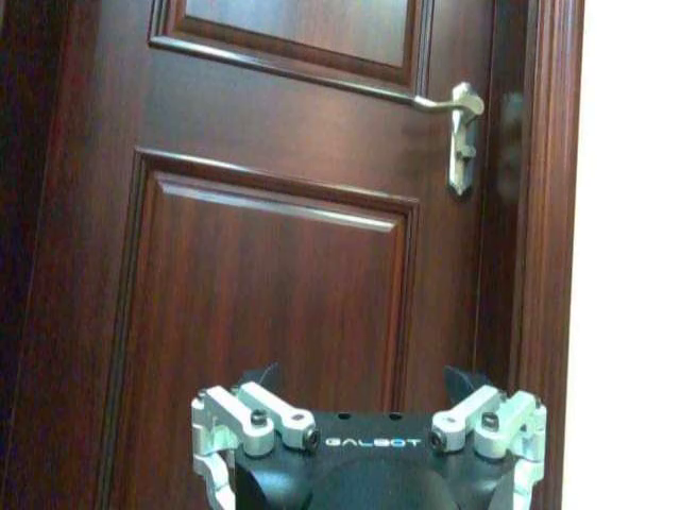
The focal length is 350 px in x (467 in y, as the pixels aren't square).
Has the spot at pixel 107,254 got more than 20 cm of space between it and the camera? Yes
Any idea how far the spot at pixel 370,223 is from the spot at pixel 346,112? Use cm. 14.1 cm
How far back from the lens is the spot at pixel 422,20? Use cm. 58.3 cm
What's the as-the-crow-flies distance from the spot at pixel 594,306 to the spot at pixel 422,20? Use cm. 43.2 cm
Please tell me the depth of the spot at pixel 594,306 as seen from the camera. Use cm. 49.2 cm
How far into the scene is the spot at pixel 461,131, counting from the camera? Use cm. 57.0 cm
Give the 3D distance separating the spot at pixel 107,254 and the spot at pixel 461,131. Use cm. 56.5 cm
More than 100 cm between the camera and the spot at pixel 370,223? No
